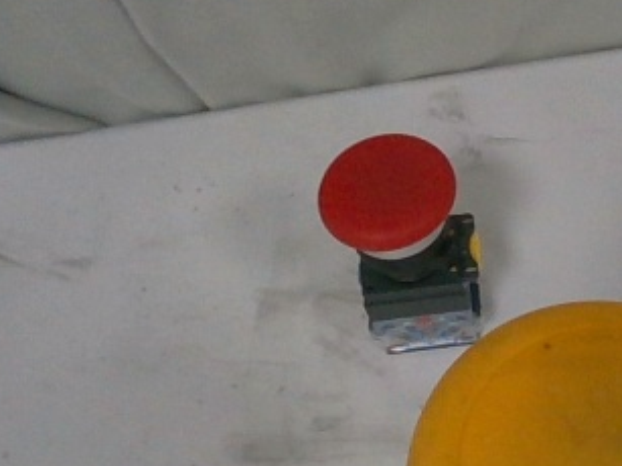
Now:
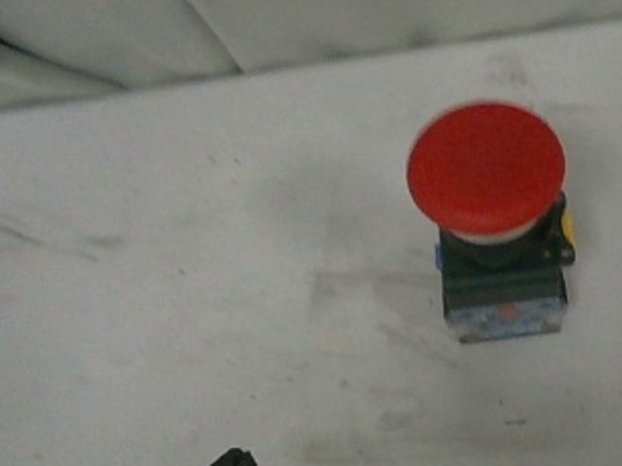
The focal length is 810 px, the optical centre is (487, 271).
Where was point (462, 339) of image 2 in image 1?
[389, 349]
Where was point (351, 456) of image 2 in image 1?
[284, 455]
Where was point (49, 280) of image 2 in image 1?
[26, 297]
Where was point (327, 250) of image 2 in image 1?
[274, 269]
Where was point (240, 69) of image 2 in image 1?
[206, 107]
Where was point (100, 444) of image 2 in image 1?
[61, 444]
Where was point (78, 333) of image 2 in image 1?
[48, 344]
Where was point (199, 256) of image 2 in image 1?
[160, 275]
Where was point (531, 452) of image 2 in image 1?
hidden
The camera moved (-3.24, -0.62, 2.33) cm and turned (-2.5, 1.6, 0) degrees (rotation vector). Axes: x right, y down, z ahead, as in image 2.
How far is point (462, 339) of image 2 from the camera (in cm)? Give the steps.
Match in image 1: (389, 349)
Lens distortion: small
With the camera's turn undone = (389, 349) rotated by (2.5, -1.6, 0) degrees = (366, 314)
Disparity in x = 366 - 462 = -96 px
Pixels from centre = 366 - 487 = -121 px
Depth = (focal length · move right - pixels from centre · move ahead) / disparity = (810 · (-3.24) - (-121) · 2.33) / (-96) = (-2624.4 - (-281.93)) / (-96) = -2342.47 / (-96) = 24.4 cm
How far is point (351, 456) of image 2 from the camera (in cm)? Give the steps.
Match in image 1: (284, 455)
Lens distortion: small
With the camera's turn undone = (284, 455) rotated by (2.5, -1.6, 0) degrees = (262, 419)
Disparity in x = 262 - 351 = -89 px
Pixels from centre = 262 - 487 = -225 px
Depth = (focal length · move right - pixels from centre · move ahead) / disparity = (810 · (-3.24) - (-225) · 2.33) / (-89) = (-2624.4 - (-524.25)) / (-89) = -2100.15 / (-89) = 23.6 cm
